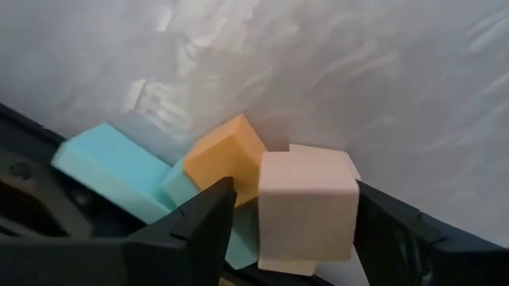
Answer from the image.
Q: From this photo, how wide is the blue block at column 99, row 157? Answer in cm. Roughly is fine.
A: 3 cm.
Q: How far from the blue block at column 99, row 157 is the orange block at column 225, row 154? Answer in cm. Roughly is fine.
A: 6 cm.
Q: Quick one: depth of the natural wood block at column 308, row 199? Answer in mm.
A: 88 mm.
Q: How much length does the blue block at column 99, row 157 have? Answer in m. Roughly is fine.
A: 0.05 m.
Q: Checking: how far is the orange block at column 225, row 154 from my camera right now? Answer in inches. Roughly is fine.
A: 4 in.
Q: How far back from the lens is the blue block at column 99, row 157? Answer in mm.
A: 120 mm.
